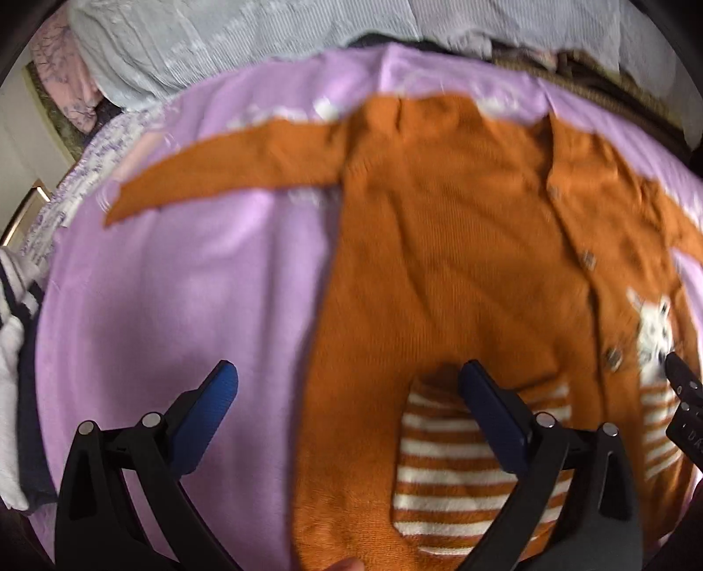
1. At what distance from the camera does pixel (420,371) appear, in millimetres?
approx. 120 mm
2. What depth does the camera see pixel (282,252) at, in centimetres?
approx. 16.7 cm
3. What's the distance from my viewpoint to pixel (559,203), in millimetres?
approx. 152 mm
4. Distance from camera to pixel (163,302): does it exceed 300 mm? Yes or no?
no
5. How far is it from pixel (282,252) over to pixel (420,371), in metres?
approx. 0.109 m
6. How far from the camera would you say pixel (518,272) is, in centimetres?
approx. 13.5 cm
